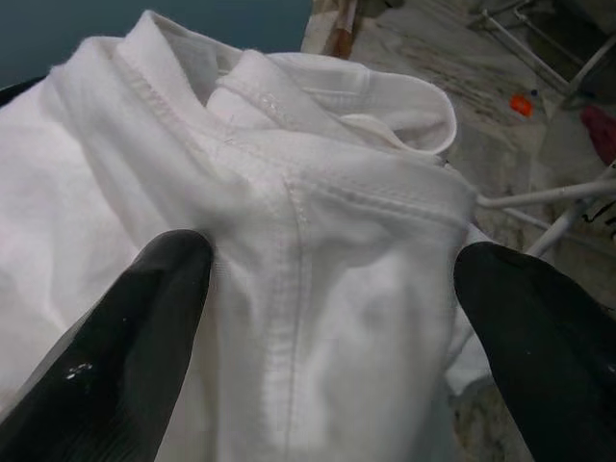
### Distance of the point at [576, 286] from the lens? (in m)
Approximately 0.073 m

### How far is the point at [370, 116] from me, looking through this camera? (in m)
Approximately 0.161 m

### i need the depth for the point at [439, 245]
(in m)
Approximately 0.106 m

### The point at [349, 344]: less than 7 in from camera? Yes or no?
Yes

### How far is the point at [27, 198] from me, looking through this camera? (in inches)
Approximately 4.5 in

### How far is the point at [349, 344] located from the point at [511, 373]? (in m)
Approximately 0.036 m

